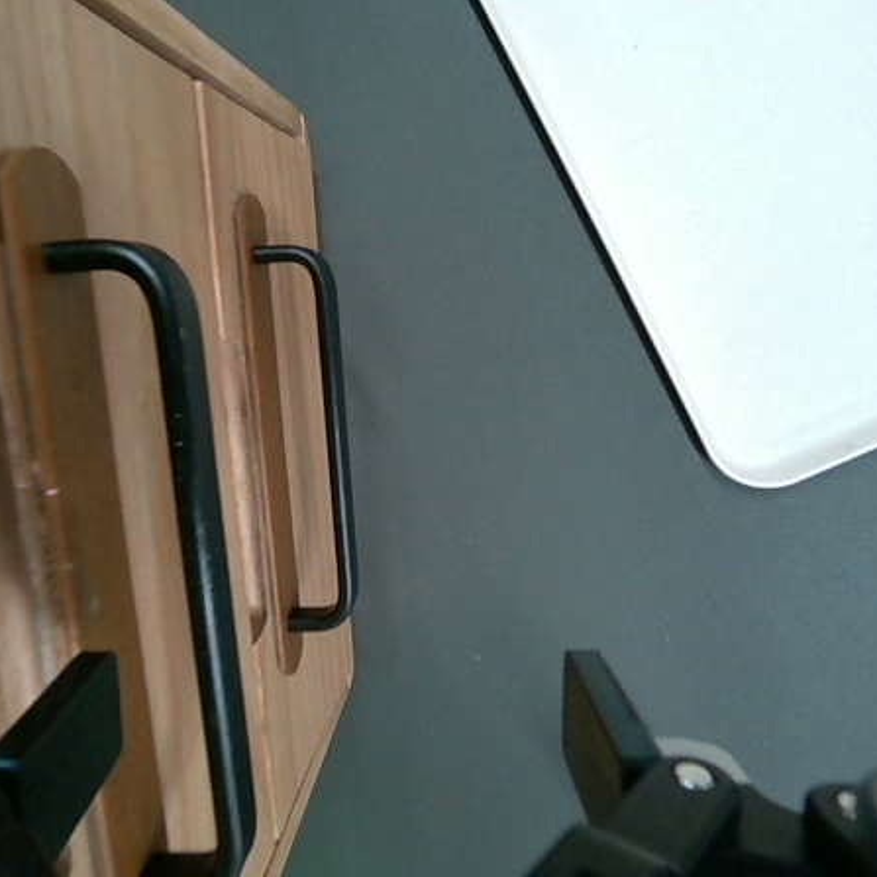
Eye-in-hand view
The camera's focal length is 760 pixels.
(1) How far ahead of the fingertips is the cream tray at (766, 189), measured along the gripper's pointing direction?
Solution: 26.1 cm in the pointing direction.
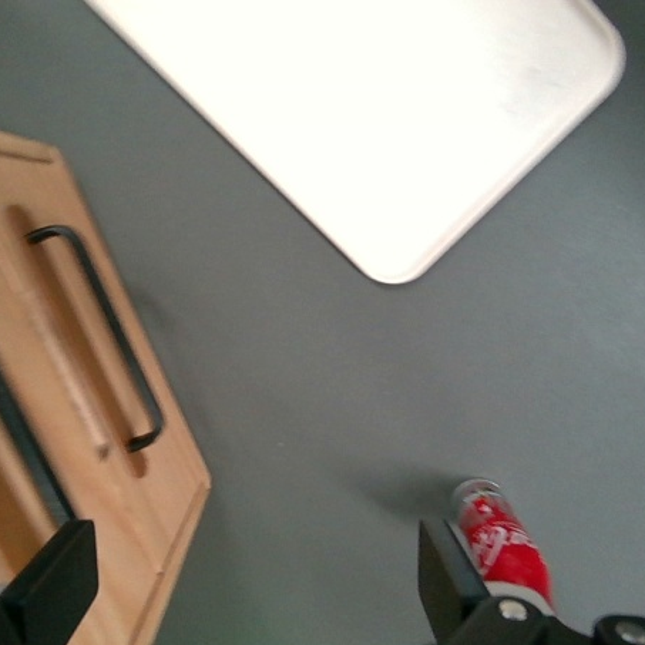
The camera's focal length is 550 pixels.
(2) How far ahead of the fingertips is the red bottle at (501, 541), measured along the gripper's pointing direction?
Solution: 27.4 cm in the pointing direction.
